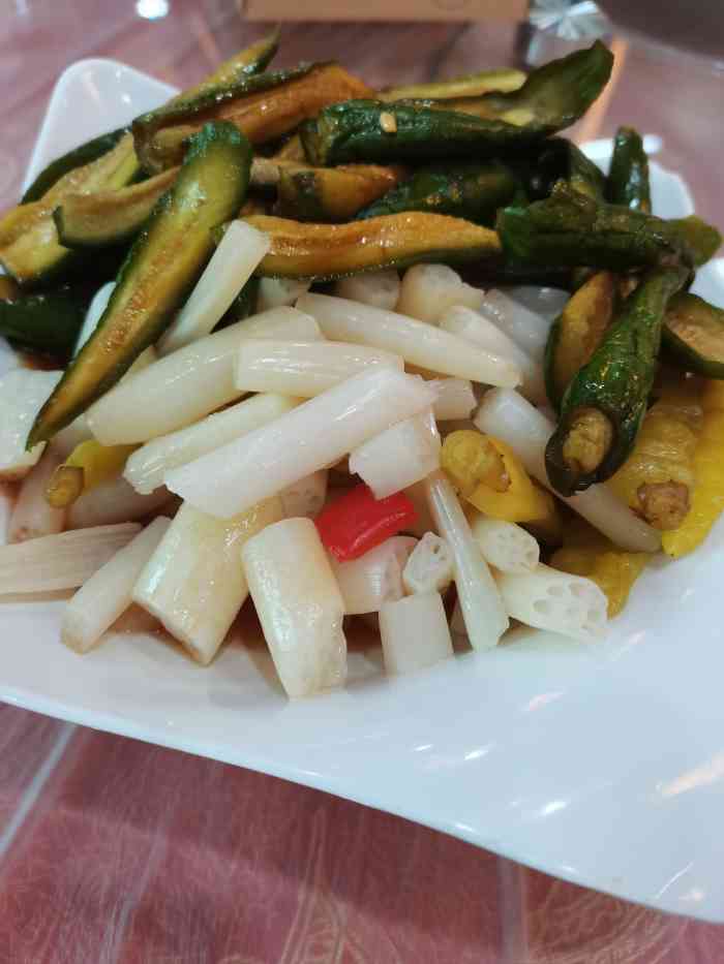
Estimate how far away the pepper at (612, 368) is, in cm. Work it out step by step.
Edges: (648, 273), (573, 494)
Actual span ≈ 7.7 cm
Span in the image = √((648 - 573)² + (494 - 273)²) = 233 px
Focal length ≈ 720 px
Depth = focal length · actual span / span in the image = 720 · 7.7 / 233 = 23.8 cm
